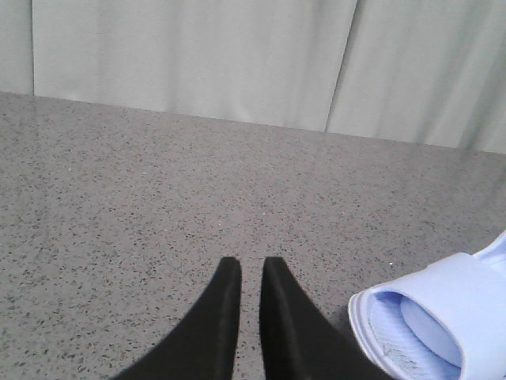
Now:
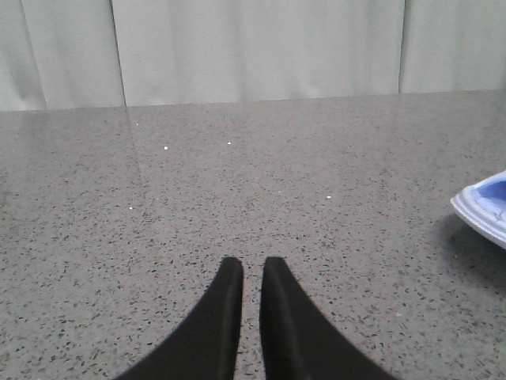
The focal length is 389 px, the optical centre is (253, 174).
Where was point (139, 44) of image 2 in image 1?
[58, 32]
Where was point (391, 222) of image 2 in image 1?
hidden
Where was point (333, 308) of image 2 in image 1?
out of view
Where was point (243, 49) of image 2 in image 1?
[177, 59]
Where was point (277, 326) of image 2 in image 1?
on the gripper
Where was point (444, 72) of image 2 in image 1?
[369, 119]
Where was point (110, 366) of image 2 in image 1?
out of view
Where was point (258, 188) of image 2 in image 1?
[166, 246]
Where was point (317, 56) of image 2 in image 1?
[254, 82]
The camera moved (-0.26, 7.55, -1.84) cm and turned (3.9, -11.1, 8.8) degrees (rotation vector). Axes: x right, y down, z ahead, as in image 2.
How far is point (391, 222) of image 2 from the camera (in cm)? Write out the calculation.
Match in image 1: hidden, so can't triangulate
Depth by eye: about 29.1 cm
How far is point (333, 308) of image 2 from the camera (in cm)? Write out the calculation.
Match in image 1: out of view, so can't triangulate
Depth by eye: about 21.5 cm
